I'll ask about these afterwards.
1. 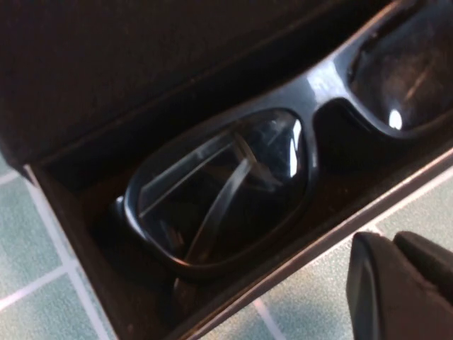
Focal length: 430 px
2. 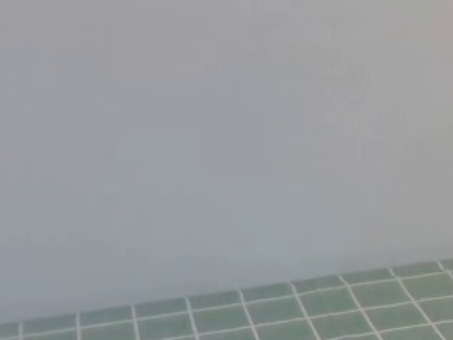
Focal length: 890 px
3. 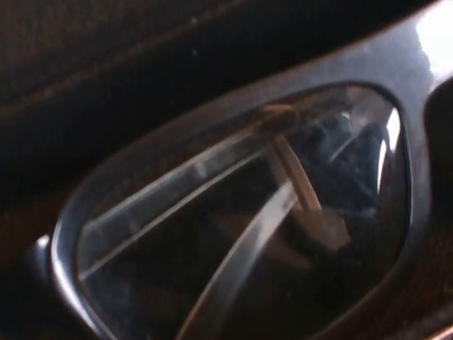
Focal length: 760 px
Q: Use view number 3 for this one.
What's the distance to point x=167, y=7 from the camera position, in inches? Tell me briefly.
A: Depth: 4.8 inches.
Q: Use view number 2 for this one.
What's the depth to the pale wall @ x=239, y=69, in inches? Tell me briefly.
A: Roughly 29.6 inches from the viewpoint.
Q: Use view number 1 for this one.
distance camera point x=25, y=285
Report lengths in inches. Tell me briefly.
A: It's about 6.0 inches away.
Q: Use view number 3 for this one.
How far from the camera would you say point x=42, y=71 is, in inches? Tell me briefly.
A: 4.7 inches, roughly.
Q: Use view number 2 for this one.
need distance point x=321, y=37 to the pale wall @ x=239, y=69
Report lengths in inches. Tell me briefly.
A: approx 2.9 inches
